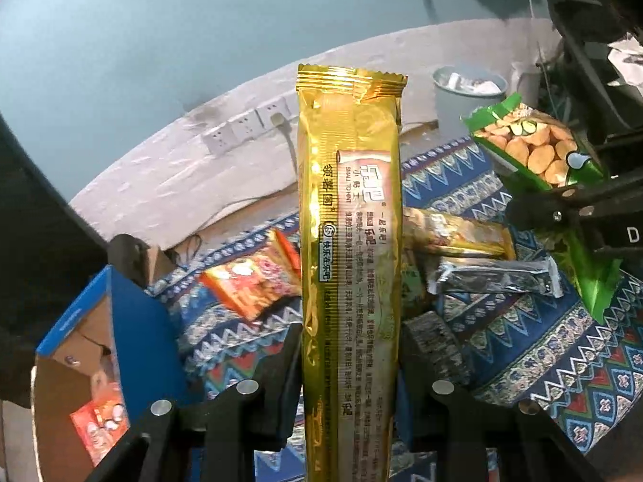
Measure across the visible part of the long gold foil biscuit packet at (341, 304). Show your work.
Physical span ≈ 2.9 cm
Edges: (303, 304), (400, 306)
Span in pixels = √((400 - 303)² + (306 - 304)²) = 97 px
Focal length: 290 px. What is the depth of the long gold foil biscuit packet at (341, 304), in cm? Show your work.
Depth = focal length · physical span / span in pixels = 290 · 2.9 / 97 = 8.7 cm
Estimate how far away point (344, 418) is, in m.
0.083
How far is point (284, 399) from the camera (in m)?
0.075
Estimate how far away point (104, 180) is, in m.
0.635
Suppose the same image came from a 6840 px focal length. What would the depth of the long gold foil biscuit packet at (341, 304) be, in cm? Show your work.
Depth = focal length · physical span / span in pixels = 6840 · 2.9 / 97 = 204.5 cm
